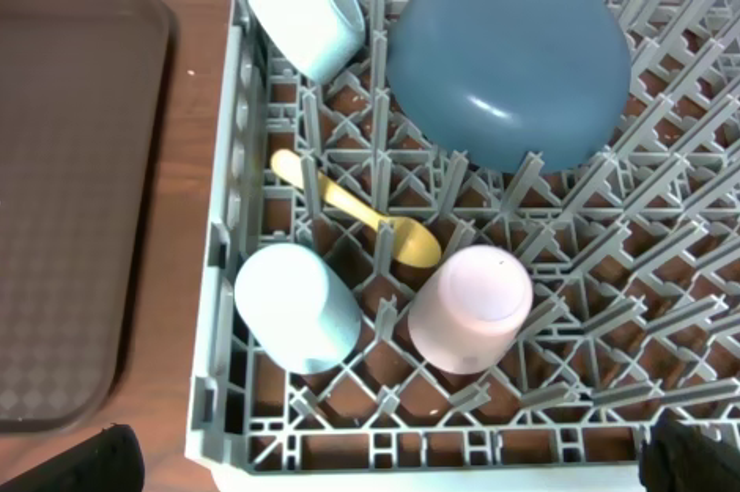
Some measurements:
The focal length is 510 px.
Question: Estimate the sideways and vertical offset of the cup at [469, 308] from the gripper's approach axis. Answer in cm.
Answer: 4.9 centimeters right, then 6.5 centimeters down

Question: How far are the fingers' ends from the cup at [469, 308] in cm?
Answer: ~20.5 centimeters

